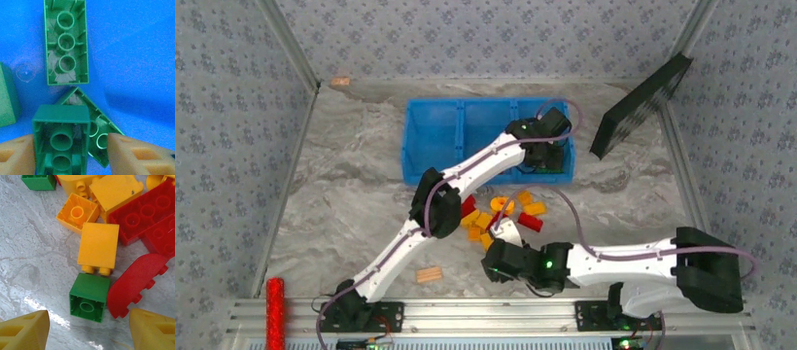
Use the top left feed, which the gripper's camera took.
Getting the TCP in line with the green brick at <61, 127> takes 0.006 meters left and 0.016 meters up.
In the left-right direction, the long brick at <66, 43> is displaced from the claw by 0.005 meters left.
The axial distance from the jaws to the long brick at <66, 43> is 0.052 meters.
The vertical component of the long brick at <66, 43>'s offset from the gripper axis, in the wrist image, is 0.054 meters up.
